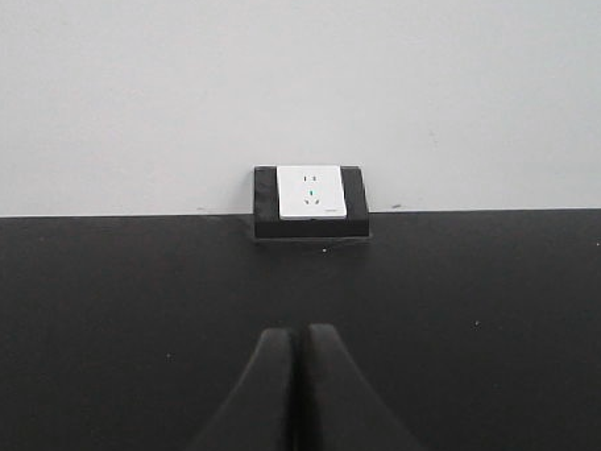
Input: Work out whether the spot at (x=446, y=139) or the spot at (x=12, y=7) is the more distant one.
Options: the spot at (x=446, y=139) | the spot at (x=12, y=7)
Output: the spot at (x=446, y=139)
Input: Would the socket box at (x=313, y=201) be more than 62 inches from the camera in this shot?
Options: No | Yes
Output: No
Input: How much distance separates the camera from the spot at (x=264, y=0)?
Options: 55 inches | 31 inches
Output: 31 inches
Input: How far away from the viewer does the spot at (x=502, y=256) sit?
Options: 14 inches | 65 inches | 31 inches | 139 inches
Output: 31 inches
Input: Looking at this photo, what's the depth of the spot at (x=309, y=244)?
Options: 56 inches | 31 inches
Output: 31 inches
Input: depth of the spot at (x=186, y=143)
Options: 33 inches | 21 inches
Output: 33 inches
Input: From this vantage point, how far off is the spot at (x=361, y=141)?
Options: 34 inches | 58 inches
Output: 34 inches
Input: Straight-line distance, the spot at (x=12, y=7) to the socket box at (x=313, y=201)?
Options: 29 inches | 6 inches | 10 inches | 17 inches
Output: 17 inches
